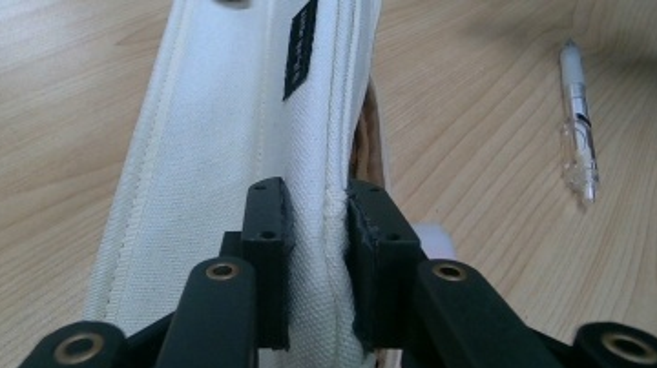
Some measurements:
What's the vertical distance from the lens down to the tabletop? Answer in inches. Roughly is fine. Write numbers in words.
six inches
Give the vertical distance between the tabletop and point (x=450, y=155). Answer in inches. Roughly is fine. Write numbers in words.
zero inches
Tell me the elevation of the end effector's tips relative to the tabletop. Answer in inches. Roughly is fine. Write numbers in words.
two inches
